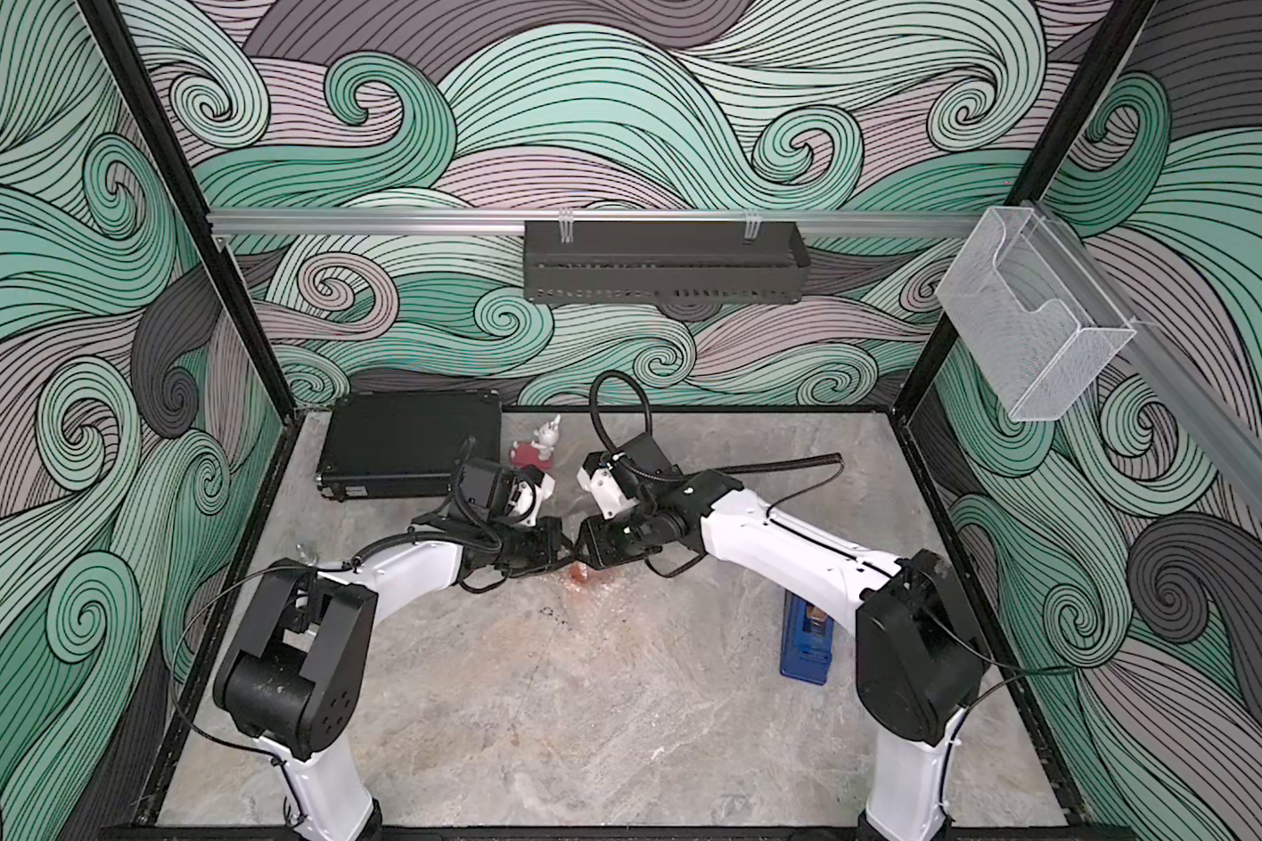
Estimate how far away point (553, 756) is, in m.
0.83
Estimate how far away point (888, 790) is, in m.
0.61
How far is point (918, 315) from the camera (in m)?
1.12
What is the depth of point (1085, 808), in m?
0.83
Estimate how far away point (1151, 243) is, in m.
0.75
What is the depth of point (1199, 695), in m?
0.70
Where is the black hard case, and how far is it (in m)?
(371, 448), 1.163 m
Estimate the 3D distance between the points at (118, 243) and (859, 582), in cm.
92.8
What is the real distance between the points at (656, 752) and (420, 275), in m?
0.80
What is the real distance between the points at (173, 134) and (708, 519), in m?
0.87
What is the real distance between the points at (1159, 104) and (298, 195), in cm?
109.8
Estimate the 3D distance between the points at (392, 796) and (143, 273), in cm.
75.6
